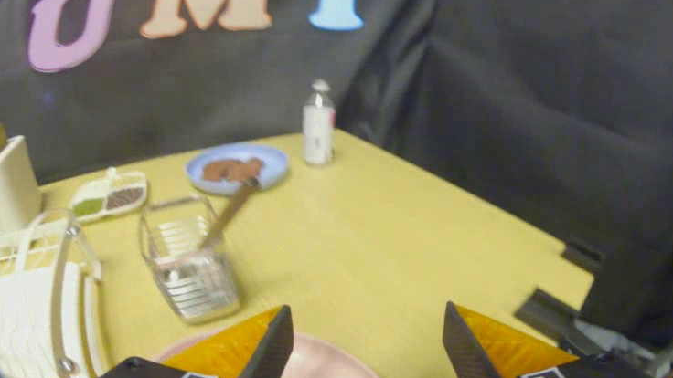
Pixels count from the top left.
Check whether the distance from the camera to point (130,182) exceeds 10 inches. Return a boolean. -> true
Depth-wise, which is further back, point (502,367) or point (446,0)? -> point (446,0)
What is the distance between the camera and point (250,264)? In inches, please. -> 14
